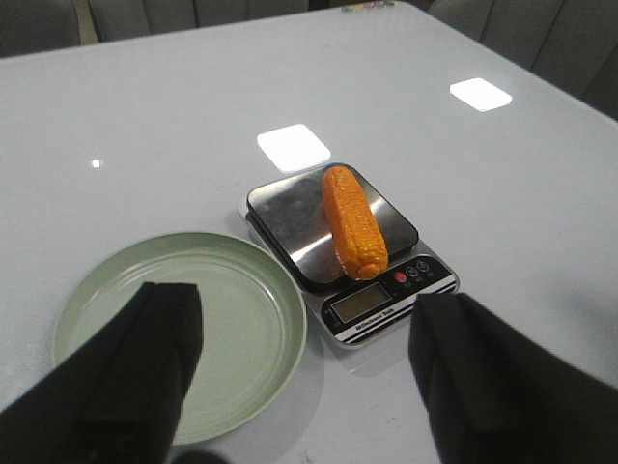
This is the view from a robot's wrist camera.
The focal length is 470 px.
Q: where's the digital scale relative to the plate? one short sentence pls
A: The scale is next to the plate, to its upper right.
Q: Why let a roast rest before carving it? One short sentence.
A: Resting helps the meat hold on to its juices when it's cut.
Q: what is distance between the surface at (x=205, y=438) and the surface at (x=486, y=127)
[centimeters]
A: 57.7 cm
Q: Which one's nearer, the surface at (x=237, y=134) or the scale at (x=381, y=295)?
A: The scale at (x=381, y=295)
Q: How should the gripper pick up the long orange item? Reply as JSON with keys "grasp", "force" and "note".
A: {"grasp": "close the fingers across its narrow width, near the middle", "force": "gentle", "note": "lift straight up so the thing beneath it isn't dragged"}
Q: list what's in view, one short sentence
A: A pale green plate, a digital scale, a long orange item and dark gripper fingers are in view, on a light table.
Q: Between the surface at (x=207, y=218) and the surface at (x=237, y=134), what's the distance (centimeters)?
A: 16.2 cm
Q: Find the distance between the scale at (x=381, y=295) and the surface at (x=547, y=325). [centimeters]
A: 16.6 cm
